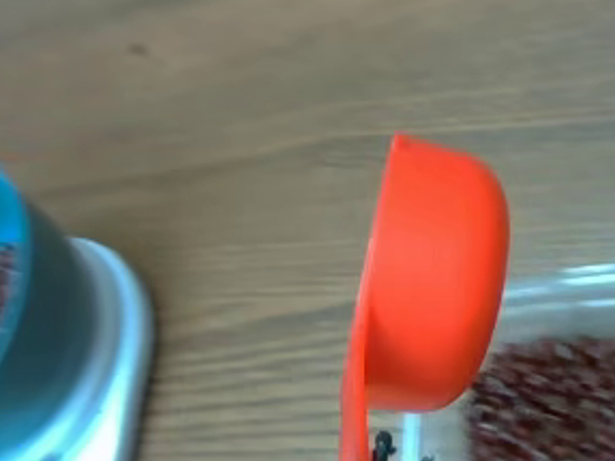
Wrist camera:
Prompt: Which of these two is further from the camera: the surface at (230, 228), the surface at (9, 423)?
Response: surface at (230, 228)

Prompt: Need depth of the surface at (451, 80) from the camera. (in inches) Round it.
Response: 16

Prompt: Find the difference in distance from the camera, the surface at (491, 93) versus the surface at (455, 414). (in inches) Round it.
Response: 4

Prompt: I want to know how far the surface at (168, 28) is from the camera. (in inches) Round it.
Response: 21

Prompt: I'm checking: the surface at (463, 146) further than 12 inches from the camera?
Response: yes

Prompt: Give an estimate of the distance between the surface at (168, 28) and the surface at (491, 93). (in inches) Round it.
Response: 11

